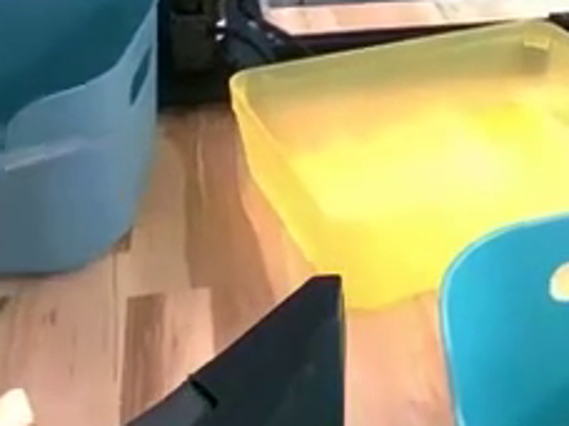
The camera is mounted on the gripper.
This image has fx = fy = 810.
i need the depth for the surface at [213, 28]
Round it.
62 cm
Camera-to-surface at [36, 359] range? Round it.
43 cm
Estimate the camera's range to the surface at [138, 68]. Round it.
48 cm
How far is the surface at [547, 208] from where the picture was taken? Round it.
46 cm
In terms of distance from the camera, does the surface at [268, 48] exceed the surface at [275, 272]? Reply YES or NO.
YES
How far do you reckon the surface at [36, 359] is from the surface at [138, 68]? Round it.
17 cm
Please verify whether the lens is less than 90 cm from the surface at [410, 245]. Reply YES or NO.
YES
